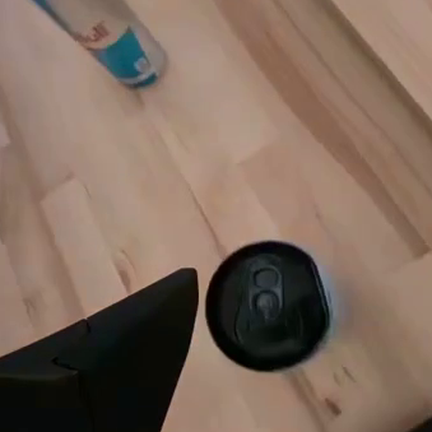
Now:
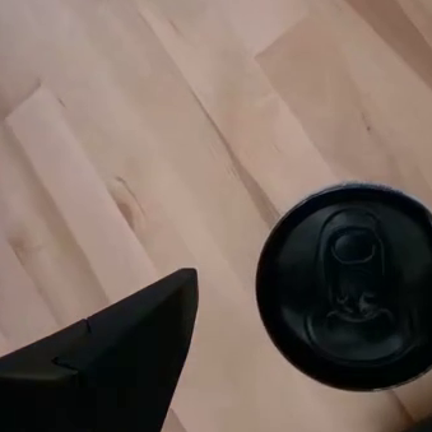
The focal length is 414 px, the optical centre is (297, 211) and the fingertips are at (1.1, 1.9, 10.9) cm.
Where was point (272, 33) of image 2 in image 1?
[251, 148]
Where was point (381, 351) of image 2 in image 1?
[281, 347]
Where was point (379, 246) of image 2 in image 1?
[281, 276]
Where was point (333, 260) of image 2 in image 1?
[253, 289]
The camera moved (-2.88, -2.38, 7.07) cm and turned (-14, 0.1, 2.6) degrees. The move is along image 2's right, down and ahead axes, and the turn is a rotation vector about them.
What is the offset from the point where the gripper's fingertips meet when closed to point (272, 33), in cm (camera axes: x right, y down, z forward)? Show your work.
In image 1: (251, 148)
Lens distortion: small
Corrected for the turn = (251, 148) rotated by (14, -0.1, -2.6) degrees = (242, 41)
Shift in x = 242 − 272 = -30 px
Pixels from centre = 242 − 297 = -55 px
Depth = (focal length × move right − pixels from centre × move ahead) / shift = (414 × (-2.88) − (-55) × 7.07) / (-30) = (-1192.32 − (-388.85)) / (-30) = -803.47 / (-30) = 26.8 cm
Right of the camera = (x − centre x) × depth / focal length = (272 − 297) × 26.8 / 414 = -1.6 cm
Down from the camera = (y − centre y) × depth / focal length = (33 − 211) × 26.8 / 414 = -11.5 cm
Offset = (right, down, depth) − fingertips = (-1.6, -11.5, 26.8) − (1.1, 1.9, 10.9) = (-2.7, -13.4, 15.9) cm
Between the fingers? no
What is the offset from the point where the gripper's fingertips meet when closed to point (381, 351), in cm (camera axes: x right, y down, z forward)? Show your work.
In image 1: (281, 347)
Lens distortion: small
Corrected for the turn = (281, 347) rotated by (14, -0.1, -2.6) degrees = (285, 242)
Shift in y = 242 − 351 = -109 px
Pixels from centre = 242 − 211 = 31 px
Depth = (focal length × move down − pixels from centre × move ahead) / shift = (414 × (-2.38) − 31 × 7.07) / (-109) = (-985.32 − 219.17) / (-109) = -1204.49 / (-109) = 11.1 cm
Right of the camera = (x − centre x) × depth / focal length = (381 − 297) × 11.1 / 414 = 2.3 cm
Down from the camera = (y − centre y) × depth / focal length = (351 − 211) × 11.1 / 414 = 3.8 cm
Offset = (right, down, depth) − fingertips = (2.3, 3.8, 11.1) − (1.1, 1.9, 10.9) = (1.2, 1.9, 0.2) cm
Between the fingers? maybe
